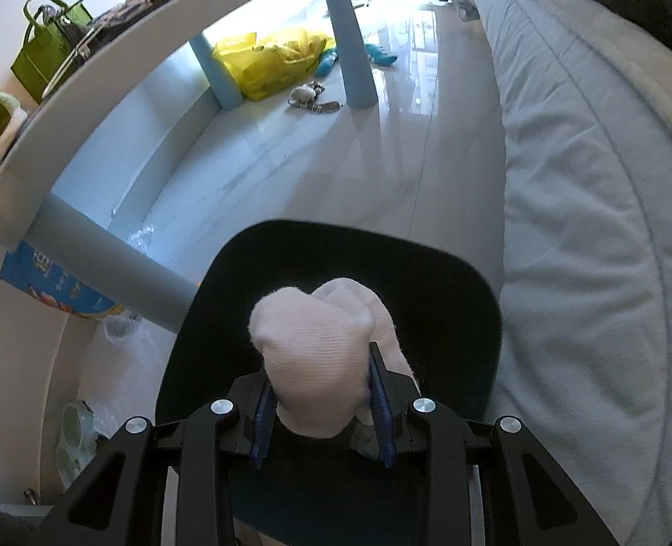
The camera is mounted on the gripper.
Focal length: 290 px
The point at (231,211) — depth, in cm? 62.6
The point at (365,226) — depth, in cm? 54.0
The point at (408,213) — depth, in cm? 53.2
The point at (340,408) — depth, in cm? 9.0
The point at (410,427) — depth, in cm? 7.2
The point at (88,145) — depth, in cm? 48.4
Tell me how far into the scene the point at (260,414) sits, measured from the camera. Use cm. 7.7
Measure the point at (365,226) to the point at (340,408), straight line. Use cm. 47.2
